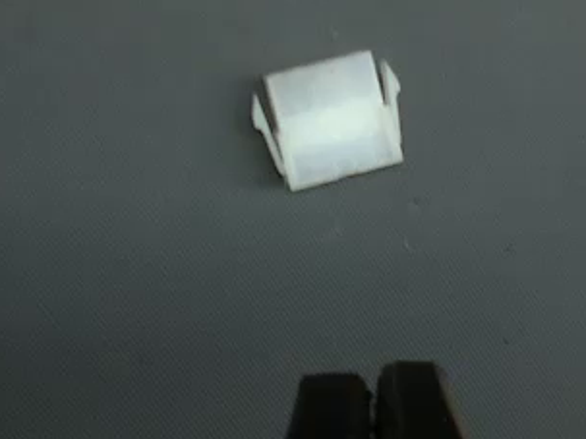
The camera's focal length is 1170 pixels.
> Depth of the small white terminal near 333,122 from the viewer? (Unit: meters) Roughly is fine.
0.24m
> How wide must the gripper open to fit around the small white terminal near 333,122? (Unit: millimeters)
29mm
